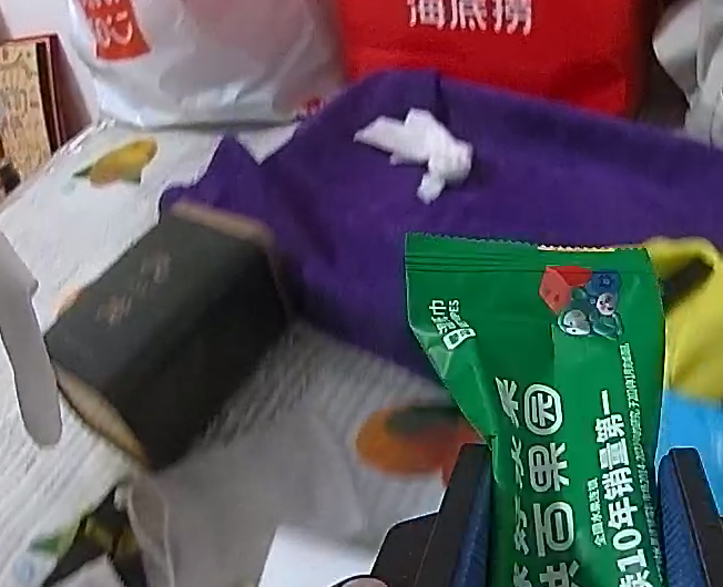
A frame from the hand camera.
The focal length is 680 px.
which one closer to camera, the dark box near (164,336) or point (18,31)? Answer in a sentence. Weighing the dark box near (164,336) against point (18,31) for camera distance, the nearer is the dark box near (164,336).
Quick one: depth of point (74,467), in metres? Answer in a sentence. Looking through the camera, point (74,467) is about 0.334 metres away.
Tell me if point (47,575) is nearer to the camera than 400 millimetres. Yes
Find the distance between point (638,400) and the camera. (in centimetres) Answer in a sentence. The camera sees point (638,400) at a depth of 11.1 centimetres.
